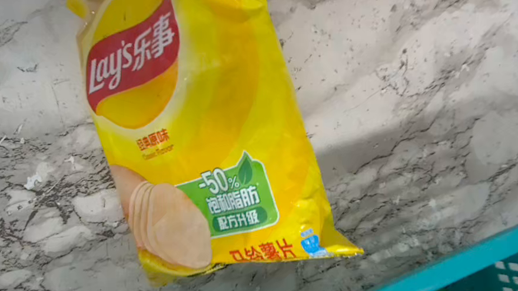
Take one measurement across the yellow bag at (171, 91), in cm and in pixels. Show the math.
Real span ≈ 11.6 cm
Endpoints: (92, 113), (284, 60)
Span in pixels = √((284 − 92)² + (113 − 60)²) = 199 px
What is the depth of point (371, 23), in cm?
33.8
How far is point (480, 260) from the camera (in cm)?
22.8
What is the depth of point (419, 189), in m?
0.334
